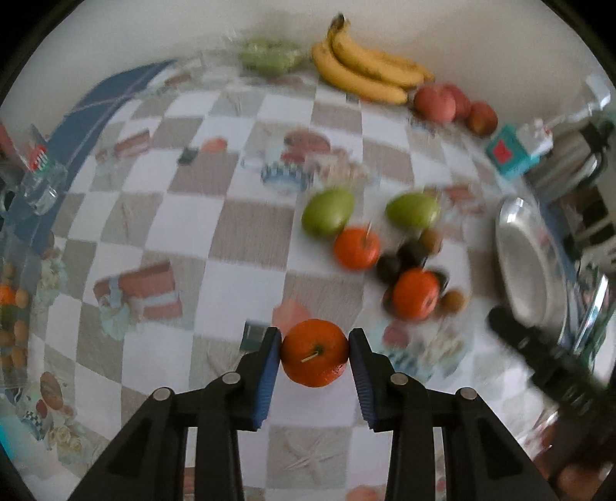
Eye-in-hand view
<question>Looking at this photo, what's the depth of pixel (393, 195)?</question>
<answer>The estimated depth of pixel (393, 195) from the camera is 0.231 metres.</answer>
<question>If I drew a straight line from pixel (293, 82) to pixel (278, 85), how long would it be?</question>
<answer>The real-world distance between pixel (293, 82) and pixel (278, 85) is approximately 0.026 metres.</answer>
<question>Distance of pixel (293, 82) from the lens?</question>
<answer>In camera coordinates, pixel (293, 82) has a depth of 0.274 metres.</answer>
